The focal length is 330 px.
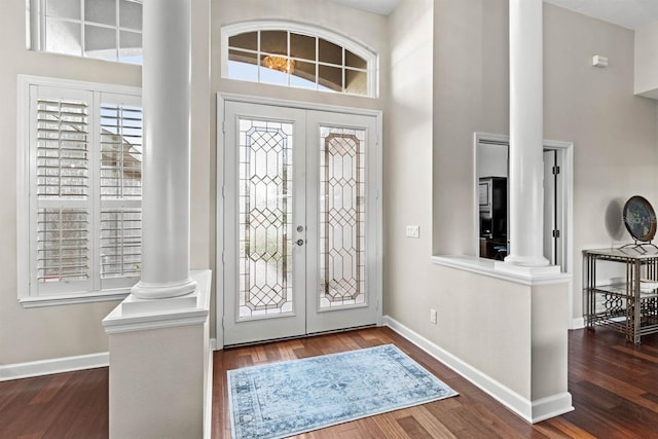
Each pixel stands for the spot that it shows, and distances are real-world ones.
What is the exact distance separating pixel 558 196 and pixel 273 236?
3245 mm

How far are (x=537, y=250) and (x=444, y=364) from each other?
1.24 meters

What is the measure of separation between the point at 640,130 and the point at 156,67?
5351 mm

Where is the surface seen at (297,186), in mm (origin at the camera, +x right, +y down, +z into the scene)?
(-324, -340, 3428)

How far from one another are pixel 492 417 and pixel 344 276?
1.88 meters

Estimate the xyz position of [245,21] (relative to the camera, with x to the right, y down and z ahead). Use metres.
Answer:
(-0.82, -1.94, 3.25)

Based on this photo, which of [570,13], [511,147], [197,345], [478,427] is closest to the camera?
[197,345]

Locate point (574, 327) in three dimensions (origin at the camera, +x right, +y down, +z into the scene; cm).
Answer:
(277, 122, 375)

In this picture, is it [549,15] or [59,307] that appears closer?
[59,307]

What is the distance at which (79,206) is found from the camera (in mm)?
2697

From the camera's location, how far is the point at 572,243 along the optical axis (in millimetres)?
3762

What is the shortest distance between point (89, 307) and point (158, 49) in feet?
7.29

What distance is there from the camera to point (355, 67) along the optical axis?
3.78 meters

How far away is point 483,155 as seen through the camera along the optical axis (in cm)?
548

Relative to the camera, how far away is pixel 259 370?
2736mm

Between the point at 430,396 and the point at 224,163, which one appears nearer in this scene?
the point at 430,396

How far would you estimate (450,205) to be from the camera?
3.18 metres

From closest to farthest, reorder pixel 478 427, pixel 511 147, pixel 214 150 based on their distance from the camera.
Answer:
pixel 478 427 < pixel 511 147 < pixel 214 150

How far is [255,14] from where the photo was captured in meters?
3.28

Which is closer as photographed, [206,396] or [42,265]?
[206,396]

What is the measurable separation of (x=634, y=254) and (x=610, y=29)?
2677 mm

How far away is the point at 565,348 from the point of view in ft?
7.48

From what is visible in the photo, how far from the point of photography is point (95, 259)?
2752 mm
